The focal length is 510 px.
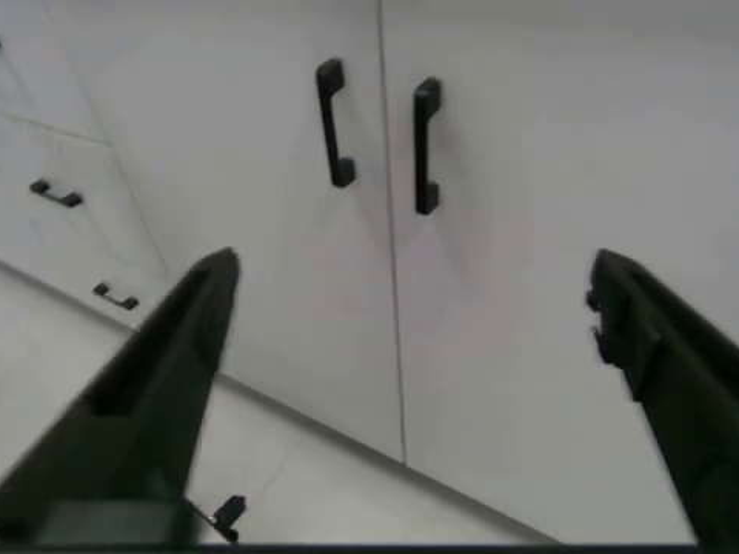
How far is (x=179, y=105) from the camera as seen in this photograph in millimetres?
501

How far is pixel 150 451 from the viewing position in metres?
0.078

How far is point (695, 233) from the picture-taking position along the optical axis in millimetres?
289

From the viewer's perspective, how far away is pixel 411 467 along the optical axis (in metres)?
0.739

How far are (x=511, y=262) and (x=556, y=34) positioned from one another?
16.8cm

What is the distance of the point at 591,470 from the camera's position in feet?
1.624

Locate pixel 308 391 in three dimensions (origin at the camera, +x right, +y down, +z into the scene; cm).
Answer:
(-9.4, 17.4, 76.2)

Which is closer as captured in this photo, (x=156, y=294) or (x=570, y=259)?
(x=570, y=259)

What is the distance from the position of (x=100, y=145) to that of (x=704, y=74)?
62.9 cm

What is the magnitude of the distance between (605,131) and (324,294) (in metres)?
0.362

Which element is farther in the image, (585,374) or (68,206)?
(68,206)

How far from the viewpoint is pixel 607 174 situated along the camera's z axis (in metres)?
0.295

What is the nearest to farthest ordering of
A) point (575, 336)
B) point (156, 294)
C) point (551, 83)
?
point (551, 83) < point (575, 336) < point (156, 294)

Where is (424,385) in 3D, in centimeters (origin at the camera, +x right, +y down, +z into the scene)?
(6.1, 12.4, 57.1)

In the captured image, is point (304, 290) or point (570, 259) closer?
point (570, 259)

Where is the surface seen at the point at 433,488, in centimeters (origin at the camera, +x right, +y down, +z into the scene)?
(9.6, 32.5, 76.4)

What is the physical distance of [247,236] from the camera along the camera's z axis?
58.4cm

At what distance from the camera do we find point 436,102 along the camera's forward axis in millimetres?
333

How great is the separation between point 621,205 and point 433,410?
0.365 metres

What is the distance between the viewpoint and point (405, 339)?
0.536 m

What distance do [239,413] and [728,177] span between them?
0.827 metres

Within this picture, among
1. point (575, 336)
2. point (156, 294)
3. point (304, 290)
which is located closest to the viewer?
point (575, 336)

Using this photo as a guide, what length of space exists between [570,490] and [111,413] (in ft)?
1.878
